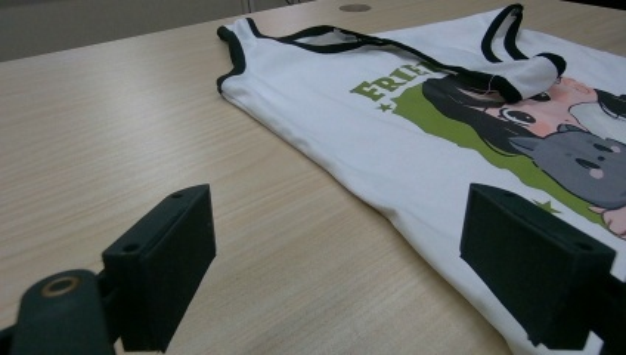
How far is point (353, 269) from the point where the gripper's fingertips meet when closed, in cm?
4.6

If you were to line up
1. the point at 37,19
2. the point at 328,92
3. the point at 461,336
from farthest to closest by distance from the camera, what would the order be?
the point at 37,19 > the point at 328,92 > the point at 461,336

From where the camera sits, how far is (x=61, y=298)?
0.06 metres

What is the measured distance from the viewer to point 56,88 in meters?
0.30

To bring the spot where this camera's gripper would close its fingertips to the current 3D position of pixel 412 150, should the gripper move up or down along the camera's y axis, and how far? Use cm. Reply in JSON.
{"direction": "up", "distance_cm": 2.5}

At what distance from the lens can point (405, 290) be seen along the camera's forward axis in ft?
0.44

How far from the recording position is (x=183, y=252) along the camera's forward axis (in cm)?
7.9

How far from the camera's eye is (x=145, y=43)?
397 millimetres

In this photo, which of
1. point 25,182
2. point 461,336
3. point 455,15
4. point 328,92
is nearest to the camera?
point 461,336

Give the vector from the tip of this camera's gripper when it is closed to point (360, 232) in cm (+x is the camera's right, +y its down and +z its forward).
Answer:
(1.4, 2.0, 4.5)

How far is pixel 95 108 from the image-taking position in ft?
0.88

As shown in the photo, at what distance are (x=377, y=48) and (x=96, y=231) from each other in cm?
29.9

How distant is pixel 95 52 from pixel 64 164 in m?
0.24

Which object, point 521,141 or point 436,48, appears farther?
point 436,48

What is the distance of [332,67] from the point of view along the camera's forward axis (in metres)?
0.31

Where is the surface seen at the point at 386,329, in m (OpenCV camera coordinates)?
(0.028, 0.058, 0.123)

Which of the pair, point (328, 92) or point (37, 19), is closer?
point (328, 92)

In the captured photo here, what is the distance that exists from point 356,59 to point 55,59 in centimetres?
34.1

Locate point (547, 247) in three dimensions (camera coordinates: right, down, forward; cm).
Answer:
(5.0, 1.5, 6.9)

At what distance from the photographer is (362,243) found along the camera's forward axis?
0.505 ft

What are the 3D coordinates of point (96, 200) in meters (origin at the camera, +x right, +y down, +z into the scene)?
(-0.124, 0.013, 0.183)

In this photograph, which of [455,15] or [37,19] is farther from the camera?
[37,19]

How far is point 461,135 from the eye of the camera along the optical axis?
21.3 cm

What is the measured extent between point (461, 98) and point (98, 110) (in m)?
0.30

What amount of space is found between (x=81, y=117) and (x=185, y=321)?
215 mm

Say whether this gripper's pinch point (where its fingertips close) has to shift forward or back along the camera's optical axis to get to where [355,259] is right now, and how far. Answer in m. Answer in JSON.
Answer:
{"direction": "forward", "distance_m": 0.034}

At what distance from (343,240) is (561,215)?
0.363 feet
